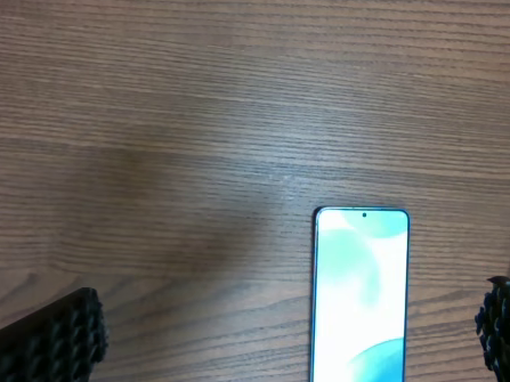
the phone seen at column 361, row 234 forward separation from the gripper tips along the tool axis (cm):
16.2
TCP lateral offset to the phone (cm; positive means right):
+6.0
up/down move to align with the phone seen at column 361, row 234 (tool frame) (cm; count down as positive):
+9.0
